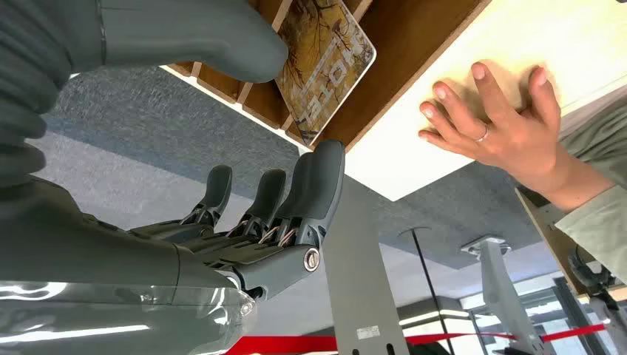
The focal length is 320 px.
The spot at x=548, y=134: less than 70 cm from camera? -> Yes.
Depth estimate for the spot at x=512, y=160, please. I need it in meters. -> 0.380
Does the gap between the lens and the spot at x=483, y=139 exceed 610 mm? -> No.
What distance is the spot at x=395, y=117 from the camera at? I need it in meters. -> 0.373
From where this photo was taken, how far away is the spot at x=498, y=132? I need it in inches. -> 13.6
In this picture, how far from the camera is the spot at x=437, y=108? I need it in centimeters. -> 35.2
